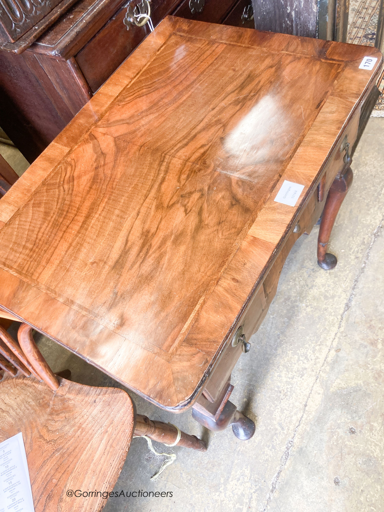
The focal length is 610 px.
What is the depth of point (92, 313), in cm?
120.4
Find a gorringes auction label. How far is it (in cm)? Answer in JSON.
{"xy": [289, 193], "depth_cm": 126.3}
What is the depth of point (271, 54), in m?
1.47
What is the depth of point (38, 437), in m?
1.45
